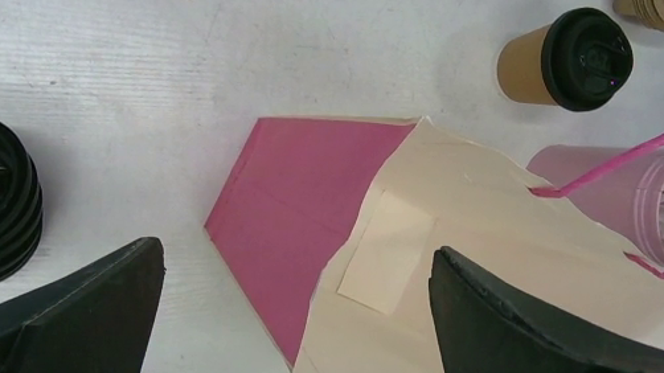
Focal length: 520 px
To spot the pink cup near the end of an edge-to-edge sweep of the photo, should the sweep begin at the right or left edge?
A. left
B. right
A

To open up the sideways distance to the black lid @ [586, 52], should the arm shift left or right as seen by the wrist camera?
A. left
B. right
A

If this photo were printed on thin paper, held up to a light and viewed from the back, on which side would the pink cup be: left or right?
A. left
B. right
A

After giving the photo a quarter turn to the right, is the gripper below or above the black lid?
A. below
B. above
B

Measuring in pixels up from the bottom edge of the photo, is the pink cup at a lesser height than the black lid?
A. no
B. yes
B

